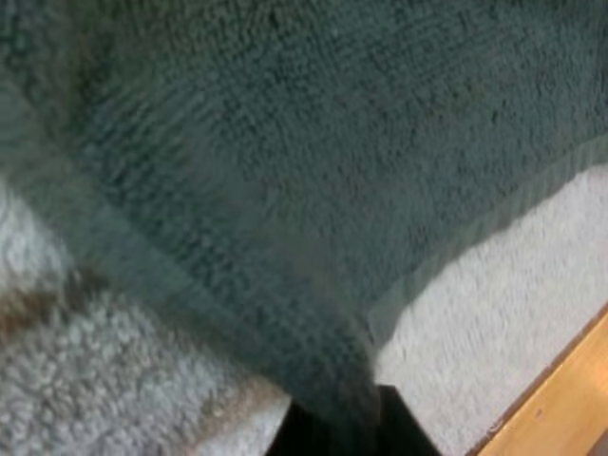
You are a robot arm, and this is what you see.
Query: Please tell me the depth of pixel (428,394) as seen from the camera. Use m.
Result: 0.153 m
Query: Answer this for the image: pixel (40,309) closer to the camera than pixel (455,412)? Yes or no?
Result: yes
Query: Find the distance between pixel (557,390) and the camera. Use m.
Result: 0.236 m
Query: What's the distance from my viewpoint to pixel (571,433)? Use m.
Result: 0.264 m
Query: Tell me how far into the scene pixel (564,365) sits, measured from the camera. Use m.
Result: 0.232 m
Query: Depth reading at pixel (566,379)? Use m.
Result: 0.238 m
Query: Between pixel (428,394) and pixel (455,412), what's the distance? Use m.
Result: 0.018 m
